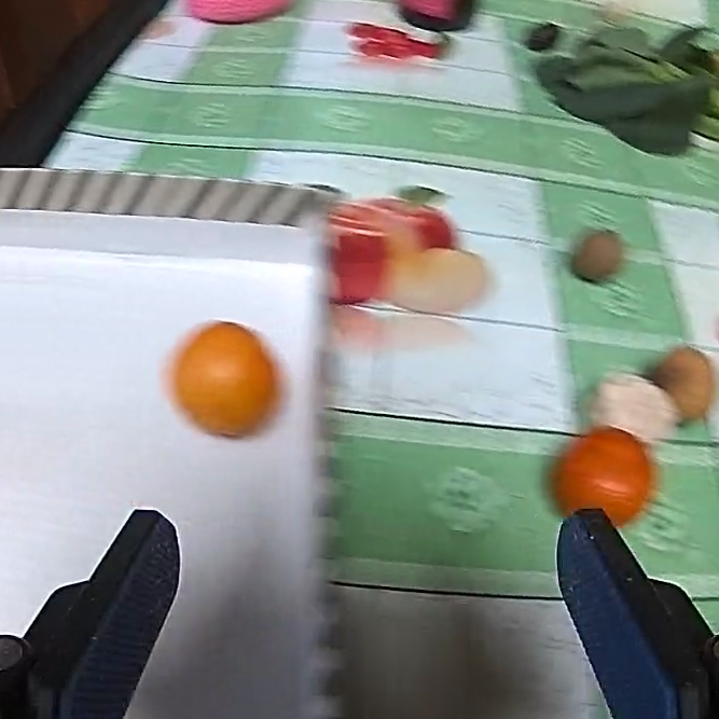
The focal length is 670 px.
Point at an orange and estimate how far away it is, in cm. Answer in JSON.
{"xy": [222, 370], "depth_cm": 19.0}
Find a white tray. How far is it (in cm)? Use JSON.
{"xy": [42, 296], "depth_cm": 22.7}
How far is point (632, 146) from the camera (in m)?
0.336
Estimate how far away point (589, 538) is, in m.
0.102
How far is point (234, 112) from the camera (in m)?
0.328
